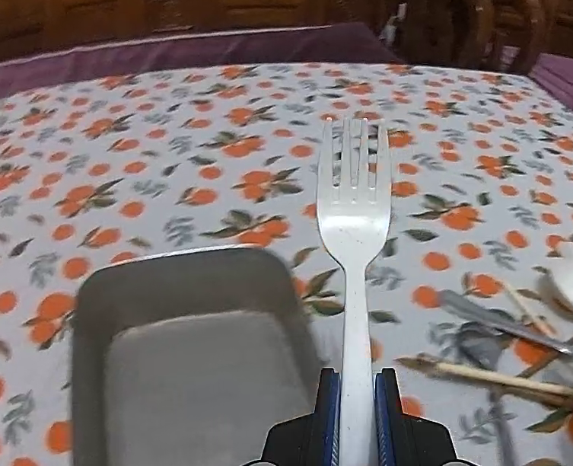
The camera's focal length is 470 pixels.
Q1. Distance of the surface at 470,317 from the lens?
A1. Estimated at 30.0 centimeters.

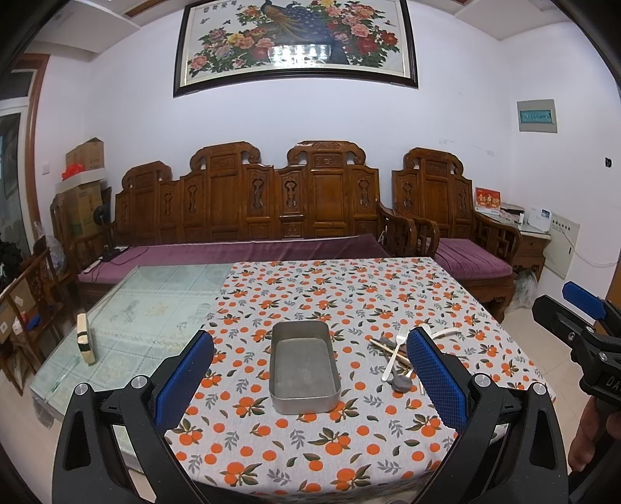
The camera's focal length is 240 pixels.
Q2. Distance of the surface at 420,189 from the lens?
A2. Estimated at 151.2 centimeters.

